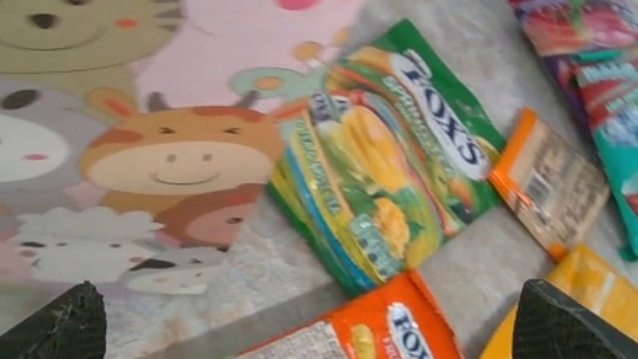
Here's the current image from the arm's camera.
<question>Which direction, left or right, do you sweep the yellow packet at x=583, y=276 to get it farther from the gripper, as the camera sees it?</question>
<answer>Right.</answer>
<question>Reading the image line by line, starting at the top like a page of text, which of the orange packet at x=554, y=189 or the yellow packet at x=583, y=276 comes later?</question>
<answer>The yellow packet.</answer>
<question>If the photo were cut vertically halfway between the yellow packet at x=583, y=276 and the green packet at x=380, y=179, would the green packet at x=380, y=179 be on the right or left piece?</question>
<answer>Left.</answer>
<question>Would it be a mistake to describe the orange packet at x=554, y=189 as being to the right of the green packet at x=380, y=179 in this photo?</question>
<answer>No.</answer>
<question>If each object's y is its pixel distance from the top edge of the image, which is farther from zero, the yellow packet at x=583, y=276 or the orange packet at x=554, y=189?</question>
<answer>The yellow packet.</answer>
